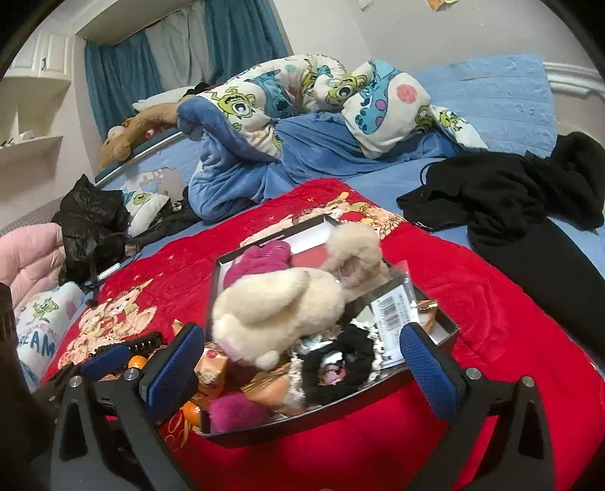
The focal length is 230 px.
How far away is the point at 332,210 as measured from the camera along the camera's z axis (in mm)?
509

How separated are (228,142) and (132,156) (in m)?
0.807

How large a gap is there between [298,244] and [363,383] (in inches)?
11.02

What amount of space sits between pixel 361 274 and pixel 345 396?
0.337 ft

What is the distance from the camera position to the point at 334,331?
174mm

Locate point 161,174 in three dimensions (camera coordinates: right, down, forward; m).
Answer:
(-0.830, -0.485, 1.143)

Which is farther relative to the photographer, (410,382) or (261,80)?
(261,80)

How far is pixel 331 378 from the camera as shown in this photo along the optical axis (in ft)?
0.527

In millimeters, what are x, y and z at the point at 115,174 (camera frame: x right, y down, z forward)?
(-1167, -514, 1044)

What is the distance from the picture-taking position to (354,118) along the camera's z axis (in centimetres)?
72.8

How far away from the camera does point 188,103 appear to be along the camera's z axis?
0.677 m

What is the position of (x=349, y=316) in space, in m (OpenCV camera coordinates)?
(0.040, 0.050, 0.185)

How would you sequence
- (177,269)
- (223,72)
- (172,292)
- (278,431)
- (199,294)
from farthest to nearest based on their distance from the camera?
(223,72)
(177,269)
(172,292)
(199,294)
(278,431)

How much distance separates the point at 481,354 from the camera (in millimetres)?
138

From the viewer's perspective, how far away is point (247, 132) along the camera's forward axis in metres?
0.727

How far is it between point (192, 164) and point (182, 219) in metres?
0.417

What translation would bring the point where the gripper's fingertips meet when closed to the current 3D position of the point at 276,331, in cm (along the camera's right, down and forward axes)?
(-1.8, 1.5, 2.4)

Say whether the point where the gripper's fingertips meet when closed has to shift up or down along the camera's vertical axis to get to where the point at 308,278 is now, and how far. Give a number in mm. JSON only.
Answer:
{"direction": "up", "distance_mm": 21}

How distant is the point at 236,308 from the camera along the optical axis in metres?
0.148

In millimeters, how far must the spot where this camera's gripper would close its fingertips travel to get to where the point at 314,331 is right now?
45

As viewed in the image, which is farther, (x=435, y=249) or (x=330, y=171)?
(x=330, y=171)

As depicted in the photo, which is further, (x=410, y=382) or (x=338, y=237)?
(x=338, y=237)

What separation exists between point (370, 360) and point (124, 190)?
62.40 inches

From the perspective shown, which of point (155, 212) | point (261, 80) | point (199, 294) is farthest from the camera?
point (155, 212)

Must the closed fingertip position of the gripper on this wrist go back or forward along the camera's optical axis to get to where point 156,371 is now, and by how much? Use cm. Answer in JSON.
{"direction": "back", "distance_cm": 6.3}

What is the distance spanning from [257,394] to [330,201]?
0.504 meters

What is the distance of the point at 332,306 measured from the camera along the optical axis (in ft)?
0.544
